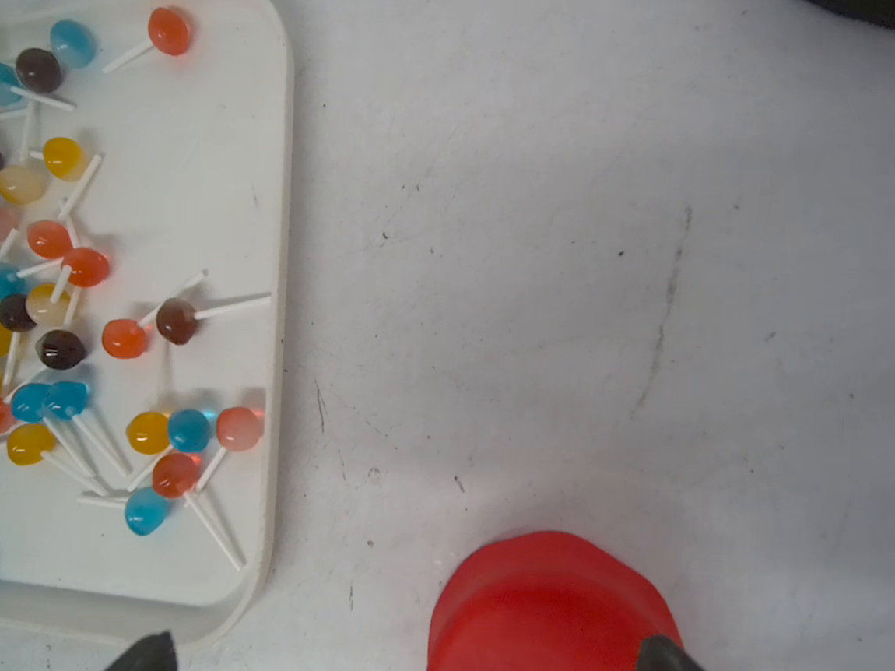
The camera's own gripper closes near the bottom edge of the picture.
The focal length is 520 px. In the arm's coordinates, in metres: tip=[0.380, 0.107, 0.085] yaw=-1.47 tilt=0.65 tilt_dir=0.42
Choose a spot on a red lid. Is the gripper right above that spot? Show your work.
Red lid: at (545, 614)
Going straight down, the gripper lands at: (448, 595)
Offset right in the image ~ 0.026 m
Offset up in the image ~ 0.000 m
Image right, in the arm's axes = (cos(yaw), sin(yaw)) = (cos(-1.47), sin(-1.47)) = (0.101, -0.995)
Image up, in the arm's axes = (-sin(yaw), cos(yaw)) = (0.995, 0.101)
Move = offset right * image right + offset up * image up = 0.026 * (0.101, -0.995) + 0.000 * (0.995, 0.101) = (0.003, -0.026) m
New position = tip + move = (0.380, 0.107) + (0.003, -0.026) = (0.383, 0.081) m
Distance to move = sqrt(0.003**2 + (-0.026)**2) = 0.026 m
Lined up (within 0.02 m)? 0.026 >= 0.02, so no
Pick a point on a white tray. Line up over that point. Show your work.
White tray: at (187, 121)
Going straight down, the gripper lands at: (448, 595)
Offset right in the image ~ -0.100 m
Offset up in the image ~ 0.151 m
Image right, in the arm's axes = (cos(yaw), sin(yaw)) = (cos(-1.47), sin(-1.47)) = (0.101, -0.995)
Image up, in the arm's axes = (-sin(yaw), cos(yaw)) = (0.995, 0.101)
Move = offset right * image right + offset up * image up = -0.100 * (0.101, -0.995) + 0.151 * (0.995, 0.101) = (0.140, 0.115) m
New position = tip + move = (0.380, 0.107) + (0.140, 0.115) = (0.520, 0.222) m
Distance to move = sqrt(0.140**2 + 0.115**2) = 0.181 m
Lined up to begin with (within 0.02 m)? 0.181 >= 0.02, so no
